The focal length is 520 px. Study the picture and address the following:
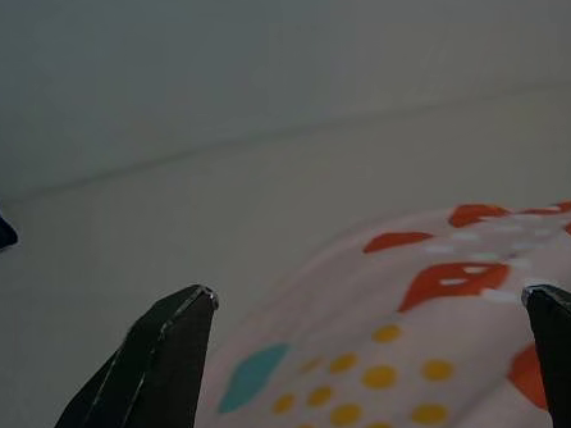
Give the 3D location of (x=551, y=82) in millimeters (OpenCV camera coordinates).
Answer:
(454, -225, 871)

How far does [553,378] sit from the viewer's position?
9.4cm

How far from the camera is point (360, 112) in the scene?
87.5cm

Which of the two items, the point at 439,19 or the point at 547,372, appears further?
the point at 439,19

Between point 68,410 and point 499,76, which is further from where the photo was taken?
point 499,76

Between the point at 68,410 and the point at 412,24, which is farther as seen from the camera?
the point at 412,24

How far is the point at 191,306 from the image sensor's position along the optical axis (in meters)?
0.10

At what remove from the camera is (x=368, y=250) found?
1.163ft

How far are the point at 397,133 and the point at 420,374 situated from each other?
679mm

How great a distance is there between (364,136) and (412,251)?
538mm

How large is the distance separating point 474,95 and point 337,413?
2.579ft

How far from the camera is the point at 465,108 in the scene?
33.88 inches

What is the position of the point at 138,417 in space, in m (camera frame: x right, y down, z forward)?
(-0.021, 0.029, 0.075)

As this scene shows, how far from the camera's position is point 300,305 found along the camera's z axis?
13.17 inches

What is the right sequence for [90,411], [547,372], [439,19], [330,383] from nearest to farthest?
[90,411]
[547,372]
[330,383]
[439,19]

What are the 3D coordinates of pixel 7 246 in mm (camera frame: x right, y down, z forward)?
(-392, 48, 779)

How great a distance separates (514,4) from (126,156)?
0.66 metres

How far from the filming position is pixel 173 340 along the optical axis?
88mm

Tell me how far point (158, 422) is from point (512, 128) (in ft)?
2.76

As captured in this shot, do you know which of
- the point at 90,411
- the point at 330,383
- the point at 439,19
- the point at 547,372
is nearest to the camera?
the point at 90,411

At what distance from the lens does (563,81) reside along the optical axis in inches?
34.25

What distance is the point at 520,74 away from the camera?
86.4cm

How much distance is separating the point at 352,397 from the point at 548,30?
832mm
